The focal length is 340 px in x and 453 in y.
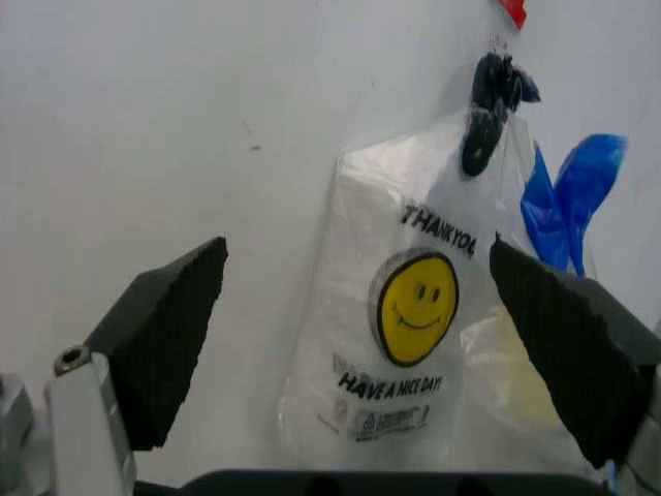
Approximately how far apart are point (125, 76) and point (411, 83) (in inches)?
12.34

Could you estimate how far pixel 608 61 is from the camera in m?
0.441

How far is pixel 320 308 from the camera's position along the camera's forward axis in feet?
1.337

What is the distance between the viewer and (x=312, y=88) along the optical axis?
1.247ft

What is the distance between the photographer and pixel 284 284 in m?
0.432

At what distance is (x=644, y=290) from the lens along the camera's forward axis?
561 mm

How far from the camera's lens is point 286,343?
1.481 ft

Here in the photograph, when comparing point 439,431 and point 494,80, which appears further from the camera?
point 439,431

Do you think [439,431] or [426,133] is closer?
[426,133]

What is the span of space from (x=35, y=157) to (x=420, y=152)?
0.414 metres

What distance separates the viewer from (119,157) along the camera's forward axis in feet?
1.182

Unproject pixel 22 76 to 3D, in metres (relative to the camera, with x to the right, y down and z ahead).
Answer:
(-0.298, -0.126, 0.327)

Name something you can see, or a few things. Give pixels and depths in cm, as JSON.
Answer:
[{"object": "whiter smiley bag", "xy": [413, 310], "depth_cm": 40.8}]

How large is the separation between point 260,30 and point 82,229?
0.257m

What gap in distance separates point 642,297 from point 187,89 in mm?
738

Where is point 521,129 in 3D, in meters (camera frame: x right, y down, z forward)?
(0.257, -0.118, 0.443)

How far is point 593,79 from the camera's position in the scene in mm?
443
